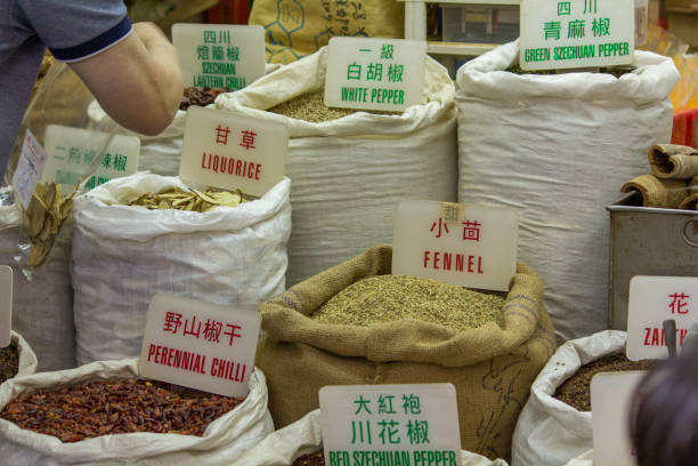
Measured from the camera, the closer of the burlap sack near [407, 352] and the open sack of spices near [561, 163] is the burlap sack.
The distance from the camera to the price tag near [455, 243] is 8.0 feet.
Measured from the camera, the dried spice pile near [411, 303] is 7.5 feet away.
